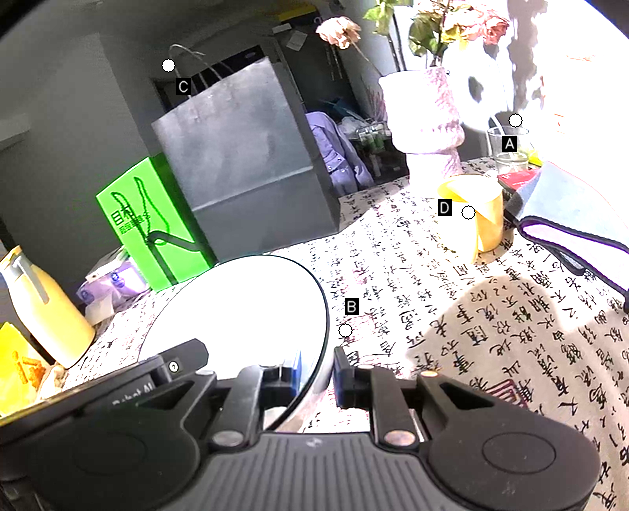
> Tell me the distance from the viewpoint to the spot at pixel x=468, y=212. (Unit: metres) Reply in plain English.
Looking through the camera, the spot at pixel x=468, y=212 is about 0.305 m away.
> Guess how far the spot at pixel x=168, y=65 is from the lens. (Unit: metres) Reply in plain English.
Seen from the camera, the spot at pixel x=168, y=65 lies at a depth of 2.822 m.
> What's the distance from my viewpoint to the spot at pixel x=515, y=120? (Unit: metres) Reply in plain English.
The range from the camera to the spot at pixel x=515, y=120 is 0.563 m.
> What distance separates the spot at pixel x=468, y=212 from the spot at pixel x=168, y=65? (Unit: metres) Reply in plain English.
Going straight from the spot at pixel x=468, y=212 to the spot at pixel x=168, y=65 covers 4.456 m.
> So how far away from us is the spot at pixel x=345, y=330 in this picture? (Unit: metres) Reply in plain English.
The depth at the spot at pixel x=345, y=330 is 0.333 m.
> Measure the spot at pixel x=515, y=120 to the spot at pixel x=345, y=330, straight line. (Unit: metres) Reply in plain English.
The distance of the spot at pixel x=515, y=120 from the spot at pixel x=345, y=330 is about 0.752 m.
